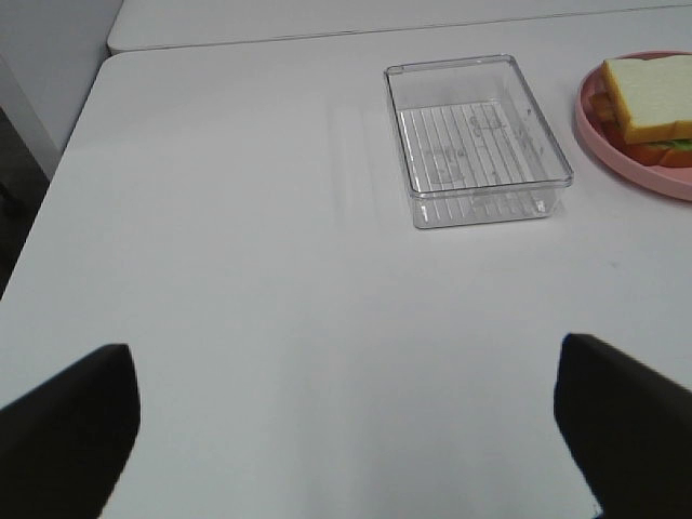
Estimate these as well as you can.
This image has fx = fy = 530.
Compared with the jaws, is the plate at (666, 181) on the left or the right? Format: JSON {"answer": "right"}
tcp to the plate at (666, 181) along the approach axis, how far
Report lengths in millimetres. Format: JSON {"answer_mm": 342}
